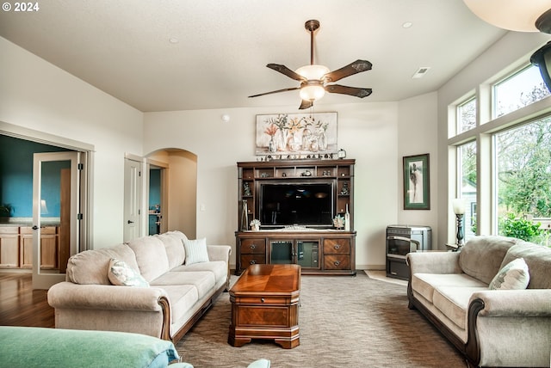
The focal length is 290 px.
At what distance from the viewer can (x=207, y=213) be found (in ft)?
19.2

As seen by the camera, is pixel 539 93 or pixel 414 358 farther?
pixel 539 93

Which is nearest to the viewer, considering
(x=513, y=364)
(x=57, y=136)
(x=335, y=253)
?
(x=513, y=364)

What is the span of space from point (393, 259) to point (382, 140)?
2.19 meters

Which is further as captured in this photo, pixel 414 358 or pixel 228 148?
pixel 228 148

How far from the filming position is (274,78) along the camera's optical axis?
173 inches

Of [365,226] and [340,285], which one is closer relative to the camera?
[340,285]

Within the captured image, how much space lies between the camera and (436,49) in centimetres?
357

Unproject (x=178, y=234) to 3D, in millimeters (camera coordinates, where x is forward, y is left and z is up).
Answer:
(4172, 1388, -722)

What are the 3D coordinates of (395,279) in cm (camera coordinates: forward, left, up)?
(489, -202, -160)

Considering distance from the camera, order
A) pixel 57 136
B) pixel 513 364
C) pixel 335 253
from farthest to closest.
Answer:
pixel 335 253 → pixel 57 136 → pixel 513 364

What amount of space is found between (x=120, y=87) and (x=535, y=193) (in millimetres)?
5723

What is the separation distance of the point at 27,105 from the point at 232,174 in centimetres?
322

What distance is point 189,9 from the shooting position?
9.07 feet

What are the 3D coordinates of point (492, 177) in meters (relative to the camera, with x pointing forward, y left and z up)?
(3.67, -2.73, 0.08)

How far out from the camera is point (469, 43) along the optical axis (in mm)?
3432

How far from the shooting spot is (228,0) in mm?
2629

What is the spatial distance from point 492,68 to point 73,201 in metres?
6.07

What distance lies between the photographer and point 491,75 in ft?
11.6

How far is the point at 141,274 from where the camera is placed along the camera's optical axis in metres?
3.03

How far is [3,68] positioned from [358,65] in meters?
3.83

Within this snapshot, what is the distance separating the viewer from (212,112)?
592 centimetres

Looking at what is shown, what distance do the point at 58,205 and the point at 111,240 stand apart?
971 millimetres
